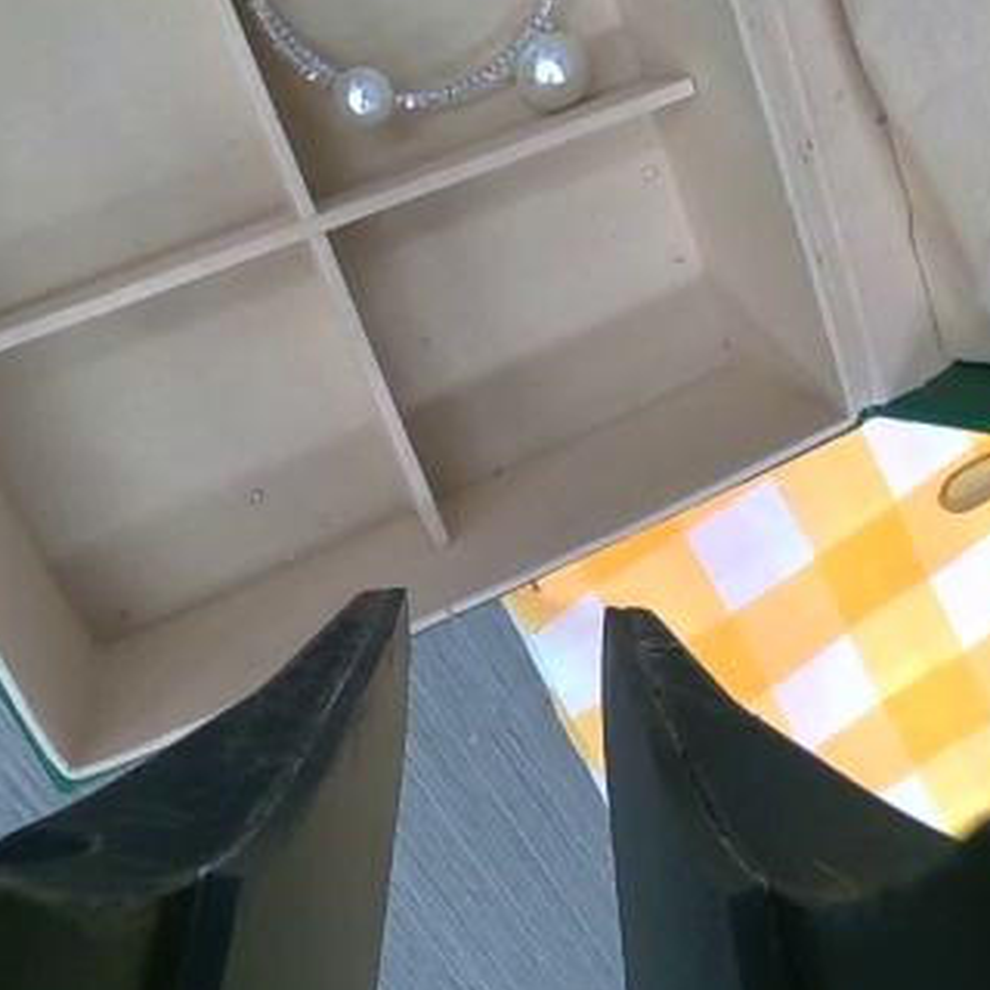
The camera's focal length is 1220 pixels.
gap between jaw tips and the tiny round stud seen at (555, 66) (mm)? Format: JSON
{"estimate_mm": 144}
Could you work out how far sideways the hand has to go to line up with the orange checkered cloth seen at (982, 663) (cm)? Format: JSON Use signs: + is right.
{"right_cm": 12.8}
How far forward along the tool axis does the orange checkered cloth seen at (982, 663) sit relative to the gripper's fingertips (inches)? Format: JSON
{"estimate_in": 3.7}
